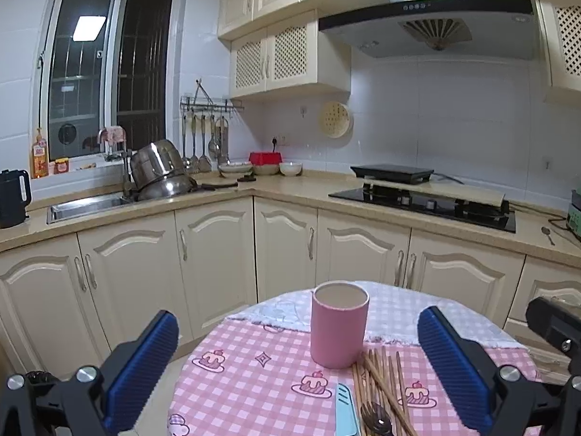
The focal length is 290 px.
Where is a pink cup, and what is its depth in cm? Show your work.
Location: (345, 343)
Edge pixels: (310, 323), (365, 326)
Size in pixels = sqrt((365 - 310)^2 + (326 - 323)^2) = 55 px
Real size: about 7.8 cm
Depth = focal length * real size / size in pixels = 290 * 7.8 / 55 = 41.1 cm
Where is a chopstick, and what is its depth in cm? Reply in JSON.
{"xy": [411, 433], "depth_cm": 26.1}
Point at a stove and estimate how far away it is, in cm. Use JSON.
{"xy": [501, 218], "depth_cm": 92.0}
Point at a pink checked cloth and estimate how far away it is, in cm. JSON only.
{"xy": [250, 422], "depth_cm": 29.7}
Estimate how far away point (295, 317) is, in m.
0.525
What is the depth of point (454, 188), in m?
1.084
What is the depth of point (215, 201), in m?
1.292
